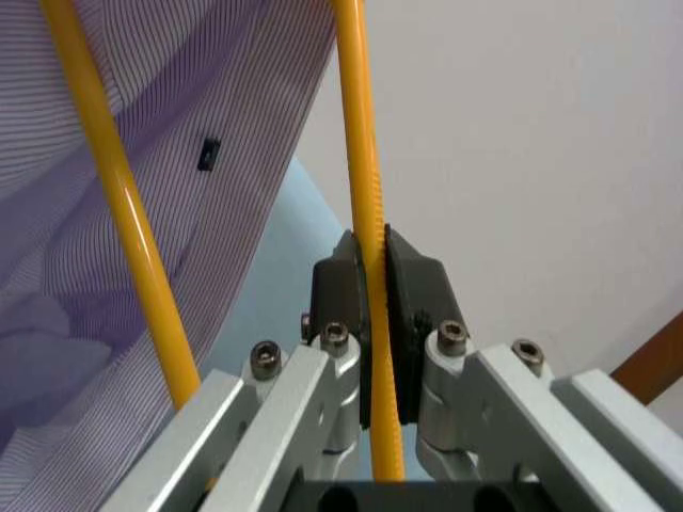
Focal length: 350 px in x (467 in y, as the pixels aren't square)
Along the viewing direction, how far away is the surface at [497, 317]?
=> 56.2 centimetres
Along the viewing direction, how far away is the surface at [566, 140]?
=> 51.9 centimetres
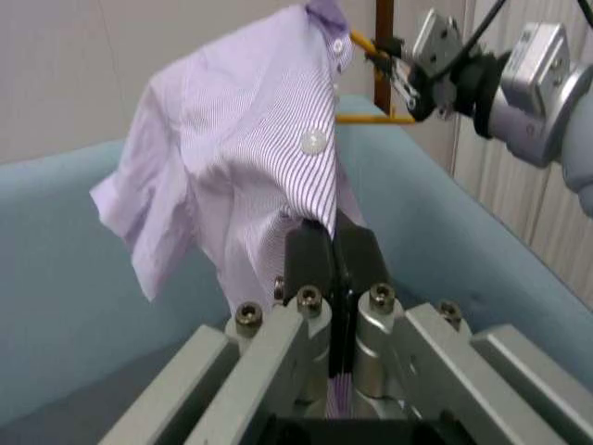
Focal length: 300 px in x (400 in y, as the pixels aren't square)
Along the viewing direction, how far away is the surface at [36, 67]?
=> 58.4 centimetres
Along the viewing direction, how far away is the surface at [362, 169]?
=> 86.3 centimetres
